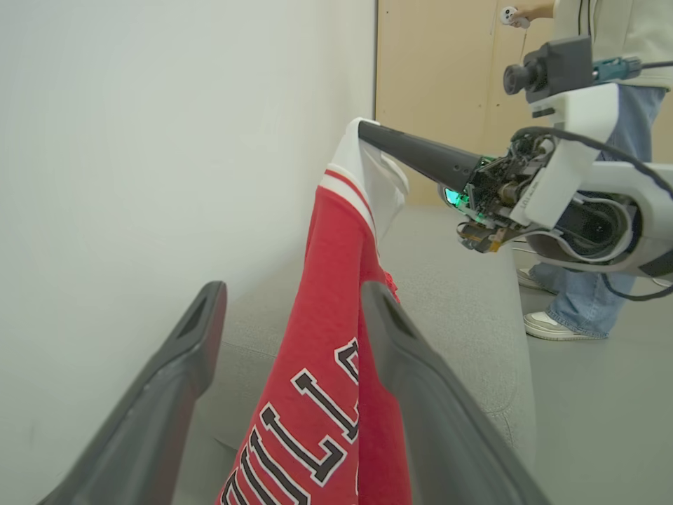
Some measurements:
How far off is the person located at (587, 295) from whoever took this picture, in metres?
1.094 m
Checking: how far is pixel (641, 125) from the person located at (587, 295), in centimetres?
50.5 cm
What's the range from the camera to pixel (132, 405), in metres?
0.061 m
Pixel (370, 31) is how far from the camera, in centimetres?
181.8 cm
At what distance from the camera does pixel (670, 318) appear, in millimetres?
1272 mm
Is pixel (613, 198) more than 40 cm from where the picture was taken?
no
